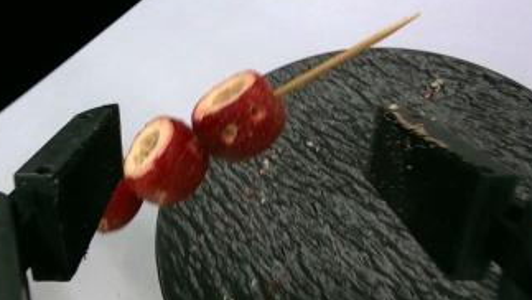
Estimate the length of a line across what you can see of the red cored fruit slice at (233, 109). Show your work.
Actual size ≈ 2.3 cm
Opposite edges: (218, 84), (259, 152)
Size in the image = √((259 - 218)² + (152 - 84)²) = 79 px
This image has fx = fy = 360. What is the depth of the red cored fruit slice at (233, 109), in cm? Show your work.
Distance from the camera = focal length · actual size / size in the image = 360 · 2.3 / 79 = 10.5 cm
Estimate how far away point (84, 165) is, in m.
0.077
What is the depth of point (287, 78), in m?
0.251
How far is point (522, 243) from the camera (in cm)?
6.0
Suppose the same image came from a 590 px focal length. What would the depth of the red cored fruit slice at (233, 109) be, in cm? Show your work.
Distance from the camera = focal length · actual size / size in the image = 590 · 2.3 / 79 = 17.2 cm
